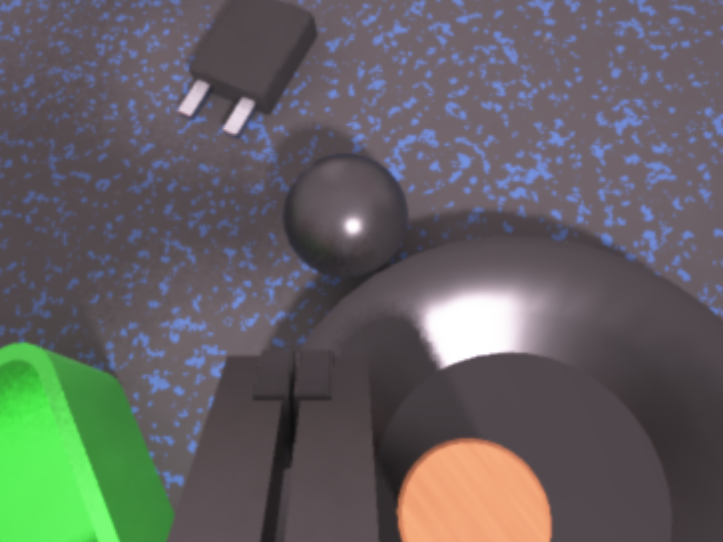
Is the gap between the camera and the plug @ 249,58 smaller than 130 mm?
no
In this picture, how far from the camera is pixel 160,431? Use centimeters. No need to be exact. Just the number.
23
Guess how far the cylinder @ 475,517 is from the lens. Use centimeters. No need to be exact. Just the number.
14
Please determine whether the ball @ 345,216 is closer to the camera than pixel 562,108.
yes
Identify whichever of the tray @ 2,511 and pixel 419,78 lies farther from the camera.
pixel 419,78
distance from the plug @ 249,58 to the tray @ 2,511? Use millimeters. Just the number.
189
